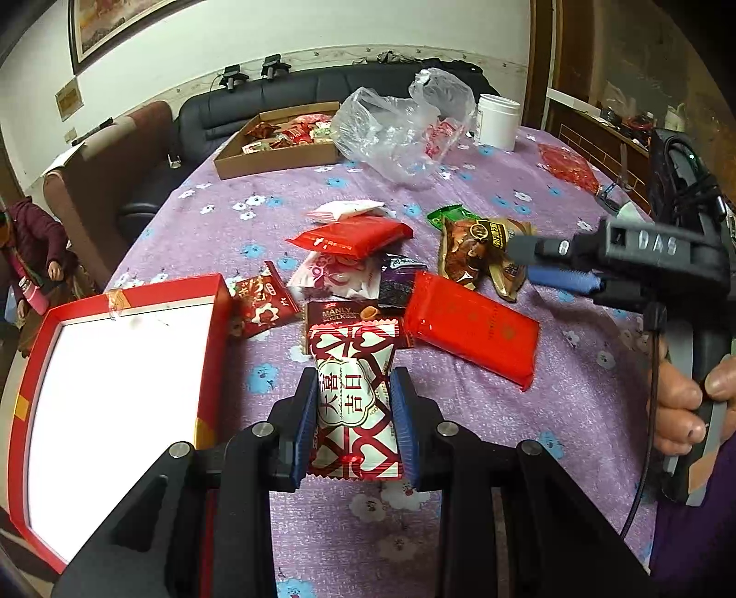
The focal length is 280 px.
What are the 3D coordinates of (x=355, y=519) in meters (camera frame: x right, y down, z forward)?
(0.001, 0.117, 0.120)

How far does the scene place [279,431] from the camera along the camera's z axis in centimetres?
7.5

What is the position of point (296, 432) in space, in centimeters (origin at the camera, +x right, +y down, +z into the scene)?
(-1.7, 3.8, 7.5)

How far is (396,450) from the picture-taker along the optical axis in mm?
93

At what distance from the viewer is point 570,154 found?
1.379 feet

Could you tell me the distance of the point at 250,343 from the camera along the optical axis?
0.200 m

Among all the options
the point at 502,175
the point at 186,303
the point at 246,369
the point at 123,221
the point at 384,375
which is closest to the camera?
the point at 384,375

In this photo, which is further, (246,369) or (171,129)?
(171,129)

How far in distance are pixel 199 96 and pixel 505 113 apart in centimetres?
159.9

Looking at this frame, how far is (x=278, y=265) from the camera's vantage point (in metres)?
0.253

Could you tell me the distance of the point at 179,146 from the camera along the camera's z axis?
3.907 feet

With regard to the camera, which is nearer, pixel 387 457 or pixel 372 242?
pixel 387 457

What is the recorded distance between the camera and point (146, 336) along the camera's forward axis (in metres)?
0.194

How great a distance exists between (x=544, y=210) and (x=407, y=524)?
37.9 cm

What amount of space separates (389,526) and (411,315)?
0.134m

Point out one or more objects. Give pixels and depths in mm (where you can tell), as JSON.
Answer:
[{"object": "flat red packet", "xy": [350, 237], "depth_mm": 209}, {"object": "crumpled clear plastic bag", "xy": [404, 129]}, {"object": "large red packet", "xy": [468, 329], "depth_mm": 174}, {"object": "red box", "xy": [115, 391]}, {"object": "brown packet", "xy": [478, 251], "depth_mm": 208}, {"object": "white jar", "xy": [498, 121], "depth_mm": 390}]

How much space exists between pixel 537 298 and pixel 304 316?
0.196 metres

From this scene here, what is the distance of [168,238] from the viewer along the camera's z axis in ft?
0.958
